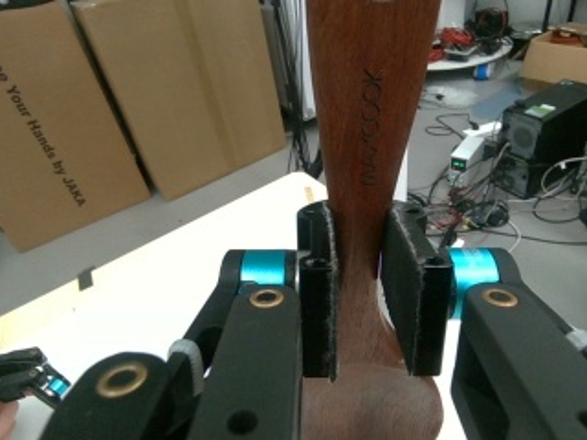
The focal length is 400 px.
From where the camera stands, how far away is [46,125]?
1.603 m

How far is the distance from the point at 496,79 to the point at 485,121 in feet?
1.868

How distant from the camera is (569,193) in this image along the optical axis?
1.491 meters

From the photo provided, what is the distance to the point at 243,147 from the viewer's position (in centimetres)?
207.8

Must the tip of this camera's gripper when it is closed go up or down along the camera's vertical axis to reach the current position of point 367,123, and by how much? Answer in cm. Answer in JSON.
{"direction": "up", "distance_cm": 2.5}

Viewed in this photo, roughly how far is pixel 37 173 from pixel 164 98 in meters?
0.588

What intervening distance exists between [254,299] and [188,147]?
1928 mm

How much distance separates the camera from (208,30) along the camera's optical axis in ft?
5.609

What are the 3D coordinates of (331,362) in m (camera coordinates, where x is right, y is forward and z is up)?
(0.008, 0.082, -0.029)

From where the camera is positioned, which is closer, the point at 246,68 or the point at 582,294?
the point at 582,294

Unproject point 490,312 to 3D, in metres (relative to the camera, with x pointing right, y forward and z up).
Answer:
(0.032, 0.062, -0.015)

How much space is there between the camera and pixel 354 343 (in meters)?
0.116

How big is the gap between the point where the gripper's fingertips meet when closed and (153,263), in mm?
600

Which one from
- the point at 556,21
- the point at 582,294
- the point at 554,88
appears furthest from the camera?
the point at 556,21

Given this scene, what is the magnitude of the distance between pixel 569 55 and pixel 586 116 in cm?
73.1

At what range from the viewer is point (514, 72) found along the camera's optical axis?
7.926ft

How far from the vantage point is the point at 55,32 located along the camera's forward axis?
4.868 ft

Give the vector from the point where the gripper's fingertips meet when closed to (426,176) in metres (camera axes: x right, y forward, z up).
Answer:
(0.577, 1.626, 0.198)

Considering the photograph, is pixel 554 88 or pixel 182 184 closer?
pixel 554 88

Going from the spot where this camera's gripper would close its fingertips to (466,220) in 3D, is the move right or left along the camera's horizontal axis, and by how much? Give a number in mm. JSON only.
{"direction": "right", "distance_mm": 649}

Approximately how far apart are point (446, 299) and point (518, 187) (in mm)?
1678

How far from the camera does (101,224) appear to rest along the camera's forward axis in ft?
6.254

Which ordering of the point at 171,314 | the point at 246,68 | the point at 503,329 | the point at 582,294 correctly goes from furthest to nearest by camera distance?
the point at 246,68
the point at 582,294
the point at 171,314
the point at 503,329

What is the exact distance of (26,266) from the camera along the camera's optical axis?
68.70 inches

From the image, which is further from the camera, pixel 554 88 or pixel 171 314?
pixel 554 88

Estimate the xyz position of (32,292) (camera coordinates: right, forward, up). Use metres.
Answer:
(-1.018, 1.612, -0.284)

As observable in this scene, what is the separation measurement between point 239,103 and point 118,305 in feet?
4.985
